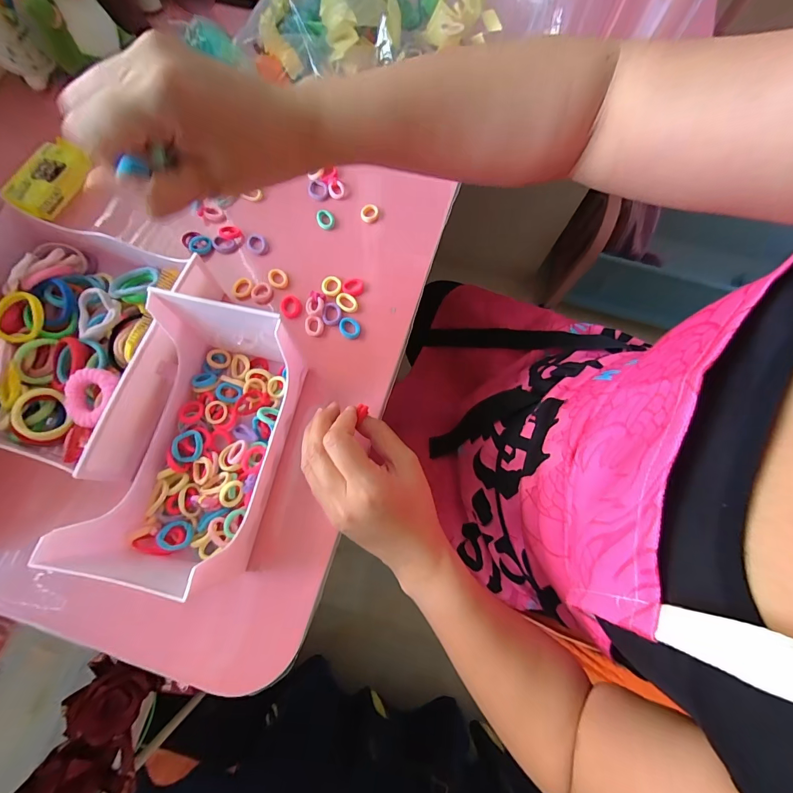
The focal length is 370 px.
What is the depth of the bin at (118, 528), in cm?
27.1
